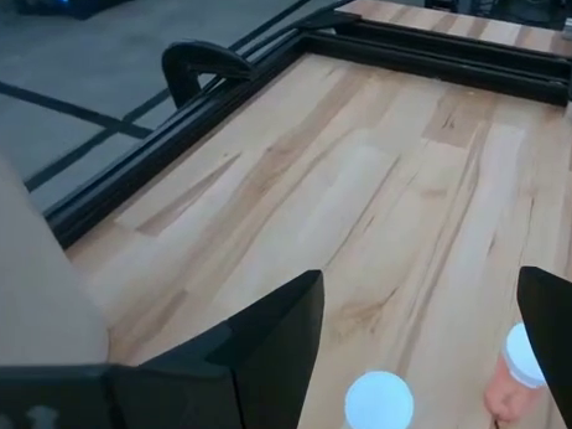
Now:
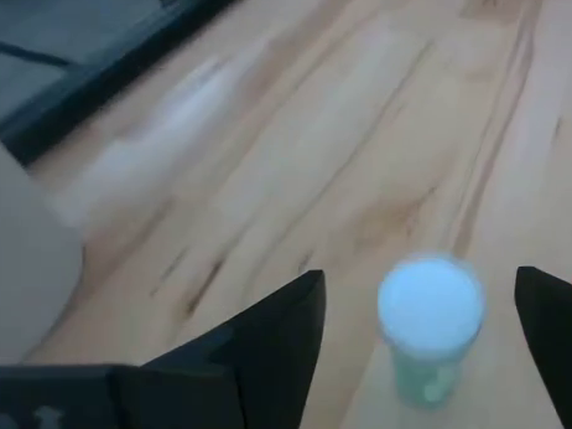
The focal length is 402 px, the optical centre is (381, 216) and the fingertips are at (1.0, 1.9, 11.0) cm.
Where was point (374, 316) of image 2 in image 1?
[342, 407]
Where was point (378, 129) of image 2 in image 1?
[353, 236]
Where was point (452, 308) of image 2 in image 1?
[393, 410]
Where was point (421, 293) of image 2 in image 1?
[373, 399]
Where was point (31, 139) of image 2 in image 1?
[69, 229]
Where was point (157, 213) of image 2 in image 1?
[171, 304]
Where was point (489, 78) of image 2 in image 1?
[443, 196]
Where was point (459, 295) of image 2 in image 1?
[398, 401]
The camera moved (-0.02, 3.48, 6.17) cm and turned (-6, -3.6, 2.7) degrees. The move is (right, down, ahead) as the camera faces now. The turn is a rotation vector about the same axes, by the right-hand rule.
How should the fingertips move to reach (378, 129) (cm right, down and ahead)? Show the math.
In image 1: (353, 236)
Lens distortion: small
Corrected for the turn = (353, 236) rotated by (6, 3.6, -2.7) degrees = (378, 195)
Shift in y = 195 − 129 = 66 px
Pixels from centre = 195 − 216 = -21 px
Depth = (focal length × move down − pixels from centre × move ahead) ÷ shift = (402 × 3.48 − (-21) × 6.17) ÷ 66 = (1398.96 − (-129.57)) ÷ 66 = 1528.53 ÷ 66 = 23.2 cm
Right of the camera = (x − centre x) × depth ÷ focal length = (378 − 381) × 23.2 ÷ 402 = -0.2 cm
Down from the camera = (y − centre y) × depth ÷ focal length = (129 − 216) × 23.2 ÷ 402 = -5.0 cm
Offset = (right, down, depth) − fingertips = (-0.2, -5.0, 23.2) − (1.0, 1.9, 11.0) = (-1.2, -6.9, 12.2) cm
If I closed now, would that point be between the fingertips? no
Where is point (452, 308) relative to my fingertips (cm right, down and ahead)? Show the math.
In image 1: (393, 410)
Lens distortion: small
Corrected for the turn = (393, 410) rotated by (6, 3.6, -2.7) degrees = (425, 360)
Shift in y = 360 − 308 = 52 px
Pixels from centre = 360 − 216 = 144 px
Depth = (focal length × move down − pixels from centre × move ahead) ÷ shift = (402 × 3.48 − 144 × 6.17) ÷ 52 = (1398.96 − 888.48) ÷ 52 = 510.48 ÷ 52 = 9.8 cm
Right of the camera = (x − centre x) × depth ÷ focal length = (452 − 381) × 9.8 ÷ 402 = 1.7 cm
Down from the camera = (y − centre y) × depth ÷ focal length = (308 − 216) × 9.8 ÷ 402 = 2.2 cm
Offset = (right, down, depth) − fingertips = (1.7, 2.2, 9.8) − (1.0, 1.9, 11.0) = (0.7, 0.3, -1.2) cm
If I closed now, would that point be between the fingertips? yes
